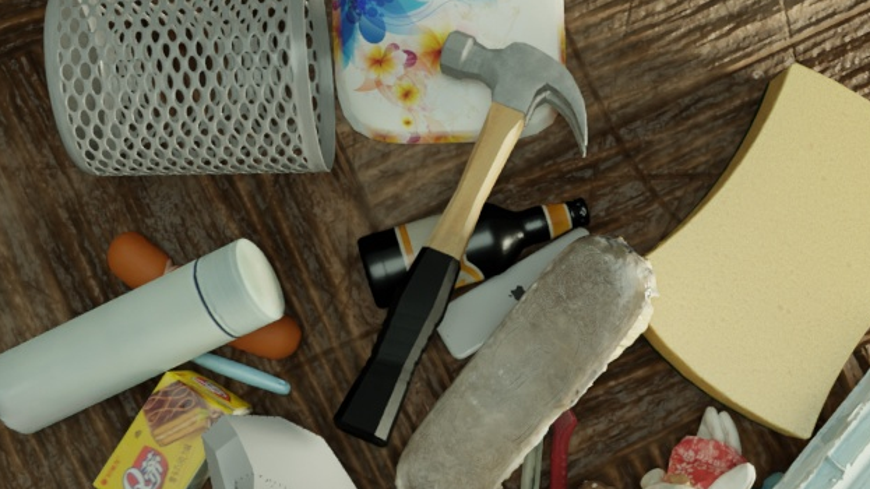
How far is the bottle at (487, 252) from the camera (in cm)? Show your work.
Edge pixels: (364, 274), (590, 214)
Real span ≈ 18.5 cm
Span in pixels = √((590 − 364)² + (274 − 214)²) = 234 px
Focal length ≈ 1280 px
Distance from the camera = focal length × real span / span in pixels = 1280 × 18.5 / 234 = 101.2 cm
